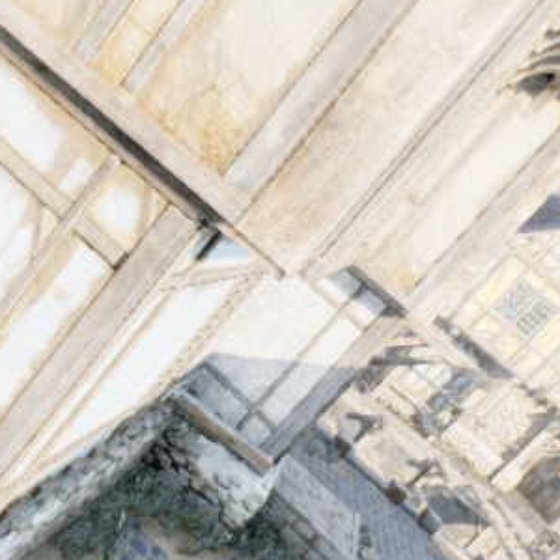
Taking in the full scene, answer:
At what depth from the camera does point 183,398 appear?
7360 mm

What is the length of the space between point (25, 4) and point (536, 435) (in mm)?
25928

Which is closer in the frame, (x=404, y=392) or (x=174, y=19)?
(x=174, y=19)

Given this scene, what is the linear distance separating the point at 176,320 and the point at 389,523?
10572 mm

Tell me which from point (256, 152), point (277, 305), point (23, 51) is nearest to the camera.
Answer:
point (256, 152)

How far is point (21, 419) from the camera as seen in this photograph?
314 cm

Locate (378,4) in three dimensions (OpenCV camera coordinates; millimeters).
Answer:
(397, -1156, 2562)

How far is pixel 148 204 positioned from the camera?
3011mm

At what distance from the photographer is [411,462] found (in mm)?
21386

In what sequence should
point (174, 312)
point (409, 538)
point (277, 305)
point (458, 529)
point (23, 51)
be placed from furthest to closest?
point (458, 529), point (409, 538), point (277, 305), point (174, 312), point (23, 51)

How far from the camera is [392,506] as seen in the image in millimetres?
14302

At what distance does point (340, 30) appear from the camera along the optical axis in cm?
259

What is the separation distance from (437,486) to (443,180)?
56.6 feet

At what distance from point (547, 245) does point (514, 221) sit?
46.4 ft

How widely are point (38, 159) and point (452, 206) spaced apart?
506 cm

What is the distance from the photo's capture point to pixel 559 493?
88.6ft

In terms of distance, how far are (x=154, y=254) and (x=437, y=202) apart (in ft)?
15.6

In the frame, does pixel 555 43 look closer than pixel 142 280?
No

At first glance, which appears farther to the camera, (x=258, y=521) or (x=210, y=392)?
(x=258, y=521)

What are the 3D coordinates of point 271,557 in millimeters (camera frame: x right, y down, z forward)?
(-155, 3764, 8151)

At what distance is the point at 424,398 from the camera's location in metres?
23.2

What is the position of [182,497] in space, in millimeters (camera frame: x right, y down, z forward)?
(-1376, 2979, 8087)

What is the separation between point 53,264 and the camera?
3.11 meters
